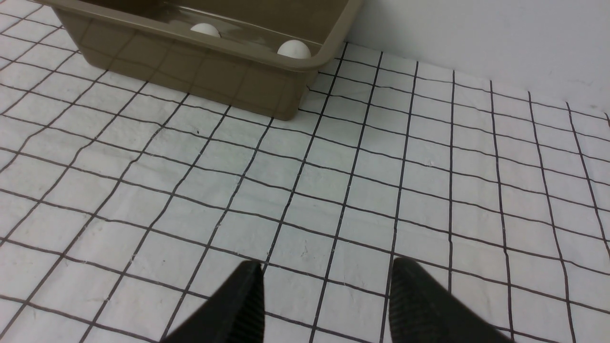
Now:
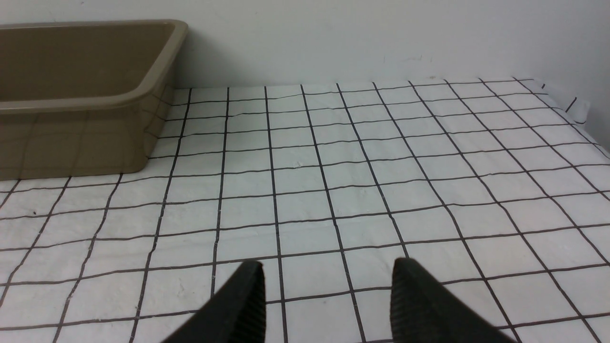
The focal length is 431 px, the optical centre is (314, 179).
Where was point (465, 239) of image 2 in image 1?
[570, 302]
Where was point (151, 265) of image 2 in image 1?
[285, 219]
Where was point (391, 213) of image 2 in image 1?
[507, 249]
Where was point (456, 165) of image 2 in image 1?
[587, 219]
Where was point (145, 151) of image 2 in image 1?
[299, 103]
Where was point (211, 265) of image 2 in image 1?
[333, 238]
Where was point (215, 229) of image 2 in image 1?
[342, 204]
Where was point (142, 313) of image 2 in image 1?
[271, 260]
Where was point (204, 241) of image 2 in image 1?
[330, 212]
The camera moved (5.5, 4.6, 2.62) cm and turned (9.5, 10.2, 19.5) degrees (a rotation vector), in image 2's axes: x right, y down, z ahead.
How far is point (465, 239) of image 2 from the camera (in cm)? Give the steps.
Same point in image 1: (570, 302)
Lens distortion: small
With the camera's turn undone = (570, 302) rotated by (-9.5, -10.2, -19.5) degrees = (520, 289)
Disparity in x = 520 - 465 = 55 px
Pixels from centre = 520 - 314 = 206 px
Depth = (focal length * move right - pixels from centre * move ahead) / disparity = (431 * 5.5 - 206 * 2.62) / 55 = (2370.5 - 539.72) / 55 = 1830.78 / 55 = 33.3 cm
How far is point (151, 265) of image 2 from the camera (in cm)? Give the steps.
Same point in image 1: (285, 219)
Lens distortion: small
With the camera's turn undone = (285, 219) rotated by (-9.5, -10.2, -19.5) degrees = (234, 315)
Disparity in x = 234 - 151 = 83 px
Pixels from centre = 234 - 314 = -80 px
Depth = (focal length * move right - pixels from centre * move ahead) / disparity = (431 * 5.5 - (-80) * 2.62) / 83 = (2370.5 - (-209.6)) / 83 = 2580.1 / 83 = 31.1 cm
